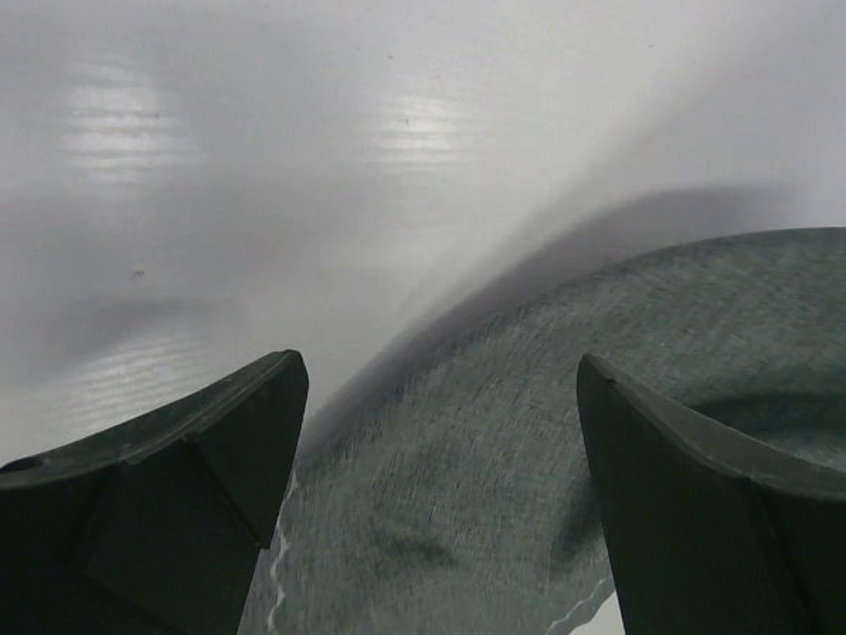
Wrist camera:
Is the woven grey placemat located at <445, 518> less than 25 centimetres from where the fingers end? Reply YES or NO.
YES
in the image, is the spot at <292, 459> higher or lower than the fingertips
lower
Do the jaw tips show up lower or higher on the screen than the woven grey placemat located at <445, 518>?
higher
